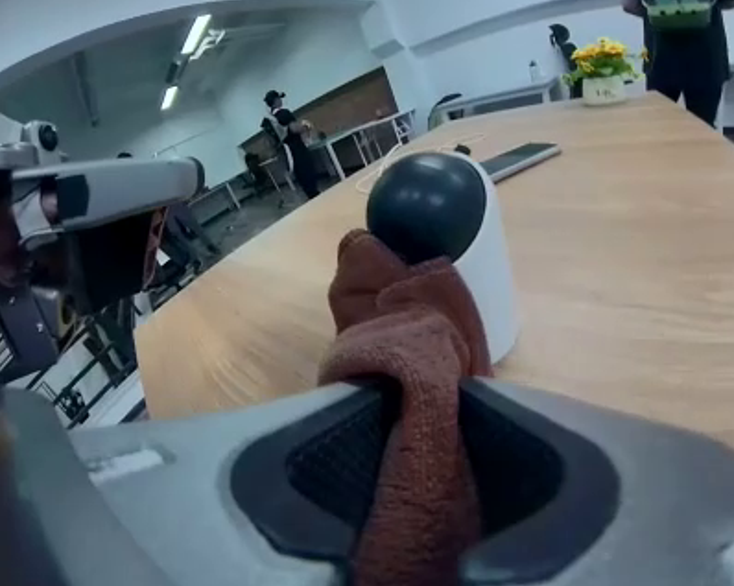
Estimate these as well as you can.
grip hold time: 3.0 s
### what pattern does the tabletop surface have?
light wood grain

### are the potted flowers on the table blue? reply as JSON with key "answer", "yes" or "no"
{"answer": "no"}

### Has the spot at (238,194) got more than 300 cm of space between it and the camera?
Yes

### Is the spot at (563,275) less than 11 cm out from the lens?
No

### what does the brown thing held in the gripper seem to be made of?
It looks like soft, fuzzy fabric.

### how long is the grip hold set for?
The grip hold time is 3.0 s.

